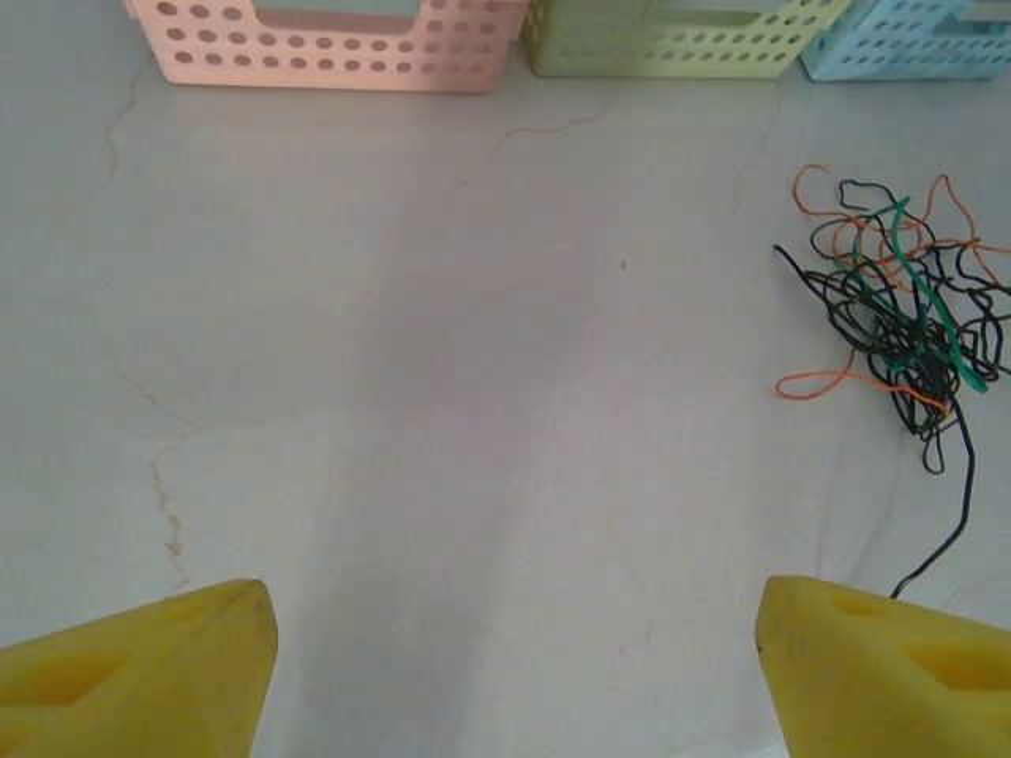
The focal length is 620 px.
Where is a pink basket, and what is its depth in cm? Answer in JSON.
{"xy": [451, 48], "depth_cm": 34.9}
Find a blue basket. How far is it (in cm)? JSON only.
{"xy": [882, 38], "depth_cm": 42.4}
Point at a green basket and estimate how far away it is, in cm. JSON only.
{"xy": [577, 38], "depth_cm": 37.6}
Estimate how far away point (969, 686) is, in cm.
7.1
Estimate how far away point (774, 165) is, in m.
0.427
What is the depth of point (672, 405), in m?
0.349
